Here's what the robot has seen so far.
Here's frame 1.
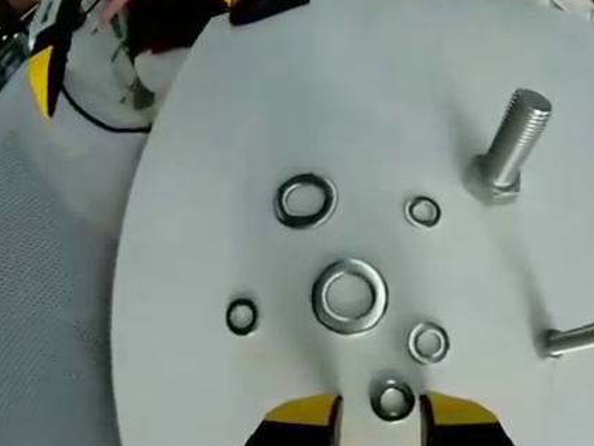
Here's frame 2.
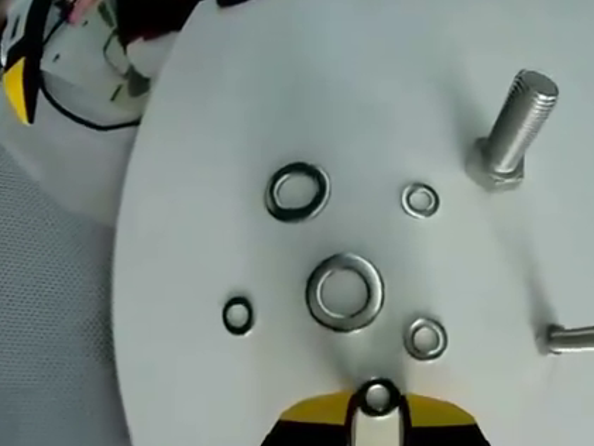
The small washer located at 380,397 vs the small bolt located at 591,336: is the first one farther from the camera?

Yep.

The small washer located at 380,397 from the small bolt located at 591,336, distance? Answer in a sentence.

The straight-line distance between the small washer located at 380,397 and the small bolt located at 591,336 is 0.093 m.

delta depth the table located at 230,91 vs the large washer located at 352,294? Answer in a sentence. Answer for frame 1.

The front-to-back separation from the large washer located at 352,294 back to the table located at 230,91 is 0.108 m.

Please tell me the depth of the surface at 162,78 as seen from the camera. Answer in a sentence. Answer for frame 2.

The surface at 162,78 lies at roughly 0.261 m from the camera.

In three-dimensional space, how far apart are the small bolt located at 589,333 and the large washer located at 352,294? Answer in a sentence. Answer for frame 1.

The distance from the small bolt located at 589,333 to the large washer located at 352,294 is 0.108 m.

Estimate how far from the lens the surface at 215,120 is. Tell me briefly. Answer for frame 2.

The surface at 215,120 is at a depth of 0.202 m.

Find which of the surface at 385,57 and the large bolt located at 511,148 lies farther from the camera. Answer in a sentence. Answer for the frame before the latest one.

Between the surface at 385,57 and the large bolt located at 511,148, the one lying at greater depth is the surface at 385,57.

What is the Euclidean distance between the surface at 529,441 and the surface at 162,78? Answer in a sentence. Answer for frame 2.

In the real scene, the surface at 529,441 and the surface at 162,78 are separated by 0.395 m, point to point.

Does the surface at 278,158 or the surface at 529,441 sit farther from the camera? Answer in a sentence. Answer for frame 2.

Comparing the surface at 529,441 and the surface at 278,158, the more distant object is the surface at 278,158.

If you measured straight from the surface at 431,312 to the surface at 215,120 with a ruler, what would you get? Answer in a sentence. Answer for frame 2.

A string stretched from the surface at 431,312 to the surface at 215,120 would measure 0.185 m.

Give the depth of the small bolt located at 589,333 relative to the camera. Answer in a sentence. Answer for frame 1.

Looking through the camera, the small bolt located at 589,333 is about 0.067 m away.

